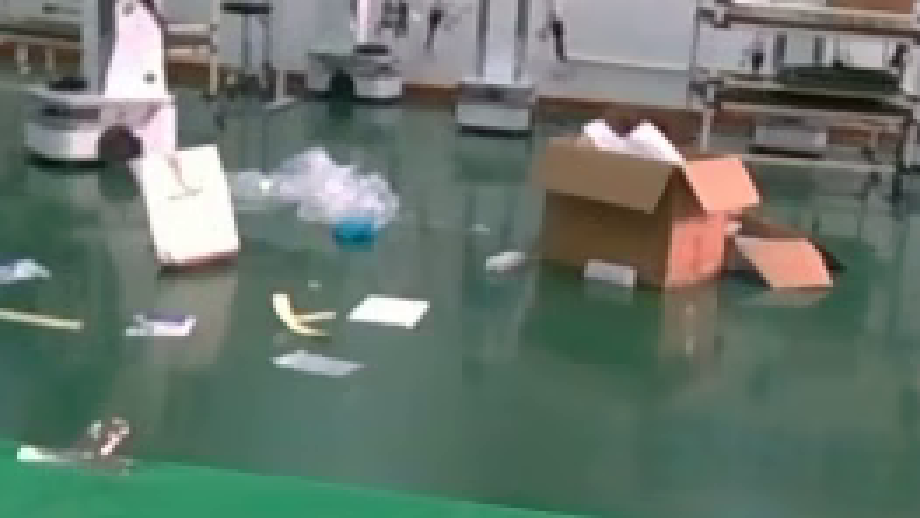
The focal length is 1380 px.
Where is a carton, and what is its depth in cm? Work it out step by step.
Location: (617, 208)
Edge pixels: (542, 203), (726, 227)
Size in pixels = √((726 - 542)² + (227 - 203)²) = 186 px
True size ≈ 64.3 cm
Distance from the camera = focal length × true size / size in pixels = 1380 × 64.3 / 186 = 477.1 cm
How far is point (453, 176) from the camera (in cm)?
590.3
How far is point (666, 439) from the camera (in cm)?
335.4
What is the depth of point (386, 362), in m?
3.694
